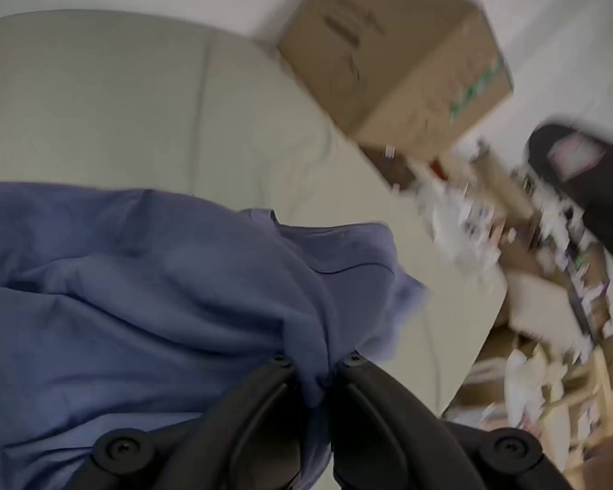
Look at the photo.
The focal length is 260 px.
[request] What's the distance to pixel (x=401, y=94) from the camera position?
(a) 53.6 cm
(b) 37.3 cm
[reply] (a) 53.6 cm
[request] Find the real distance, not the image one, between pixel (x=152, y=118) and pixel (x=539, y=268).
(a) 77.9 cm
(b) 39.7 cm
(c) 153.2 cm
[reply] (c) 153.2 cm
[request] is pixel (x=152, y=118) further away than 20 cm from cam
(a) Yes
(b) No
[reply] (a) Yes
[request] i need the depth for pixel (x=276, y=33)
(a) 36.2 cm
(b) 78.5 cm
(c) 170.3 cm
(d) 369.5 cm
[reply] (b) 78.5 cm
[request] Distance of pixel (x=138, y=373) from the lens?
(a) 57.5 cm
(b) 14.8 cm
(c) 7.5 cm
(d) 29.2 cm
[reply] (b) 14.8 cm
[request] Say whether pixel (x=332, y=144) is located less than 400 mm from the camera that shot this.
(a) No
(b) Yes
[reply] (a) No
